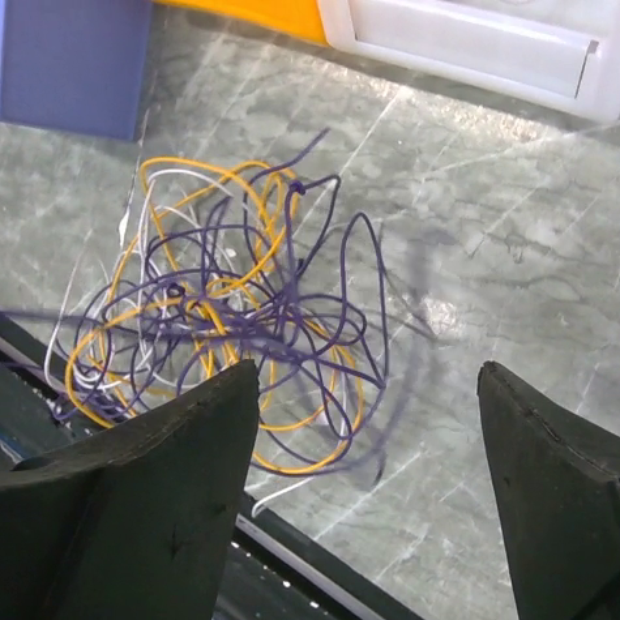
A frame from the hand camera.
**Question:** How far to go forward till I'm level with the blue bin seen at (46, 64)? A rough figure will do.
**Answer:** 17 cm

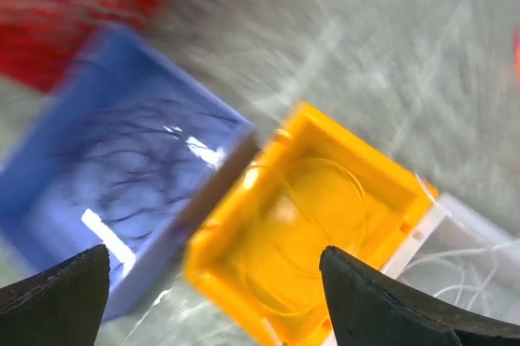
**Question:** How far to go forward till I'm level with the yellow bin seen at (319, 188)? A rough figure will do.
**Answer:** 16 cm

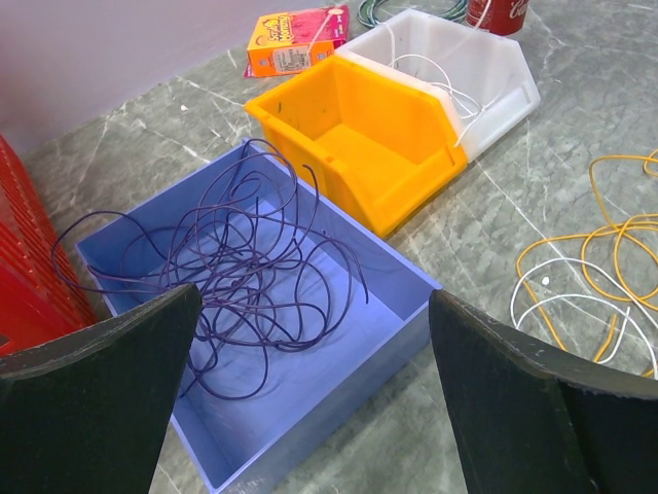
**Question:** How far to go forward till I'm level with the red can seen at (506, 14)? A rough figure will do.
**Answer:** 40 cm

